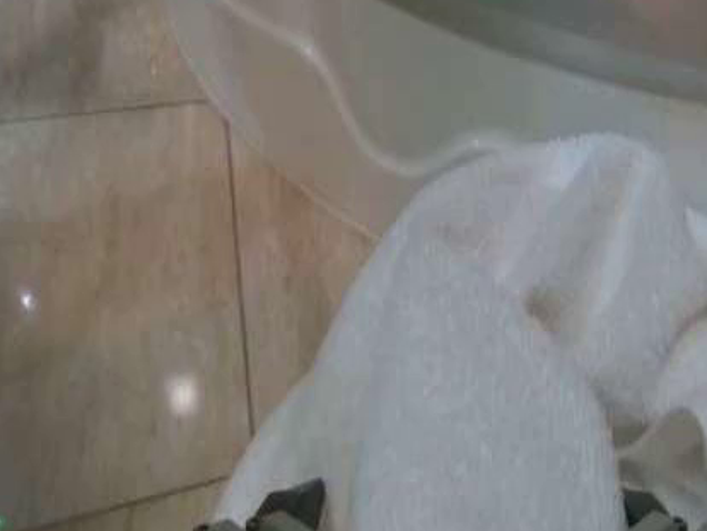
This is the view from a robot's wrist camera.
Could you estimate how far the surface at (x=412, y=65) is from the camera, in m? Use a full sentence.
The surface at (x=412, y=65) appears at a camera distance of 0.376 m.
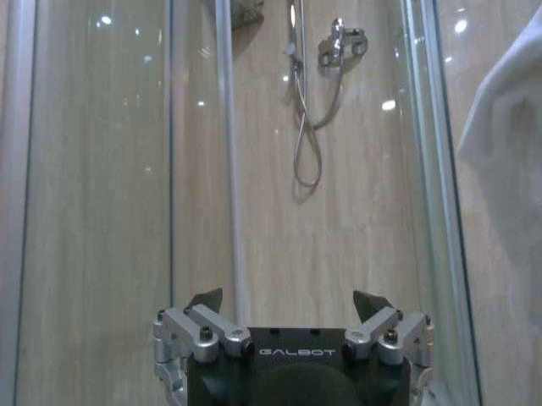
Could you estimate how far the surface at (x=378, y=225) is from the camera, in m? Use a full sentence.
The surface at (x=378, y=225) appears at a camera distance of 1.023 m.
